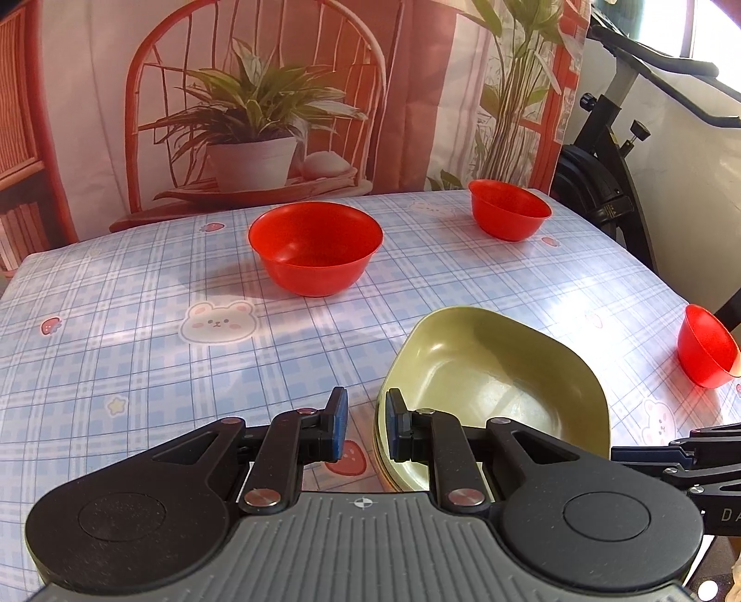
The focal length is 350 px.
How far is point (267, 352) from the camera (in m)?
0.257
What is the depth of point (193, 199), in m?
0.495
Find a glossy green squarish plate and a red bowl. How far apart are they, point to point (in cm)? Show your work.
Glossy green squarish plate: at (474, 364), depth ≈ 23.1 cm
Red bowl: at (315, 247), depth ≈ 34.3 cm
Difference in the image plane ≈ 16.2 cm
Depth difference = 34.3 - 23.1 = 11.2 cm
Distance = √(difference in the image plane² + depth difference²) = √(16.2² + 11.2²) = 19.7 cm
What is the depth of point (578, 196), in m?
0.786
